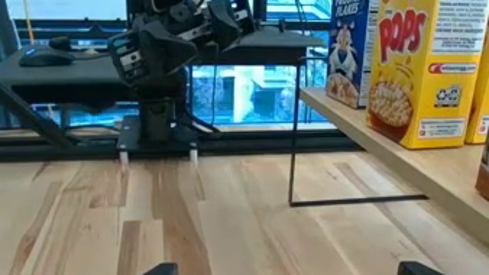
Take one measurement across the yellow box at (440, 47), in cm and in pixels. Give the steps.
Actual size ≈ 7.3 cm
Edges: (378, 37), (479, 54)
Size in the image = sqrt((479 - 378)^2 + (54 - 37)^2) = 102 px
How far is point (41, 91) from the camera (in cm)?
102.8
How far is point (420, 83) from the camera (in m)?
0.306
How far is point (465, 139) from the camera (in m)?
0.342
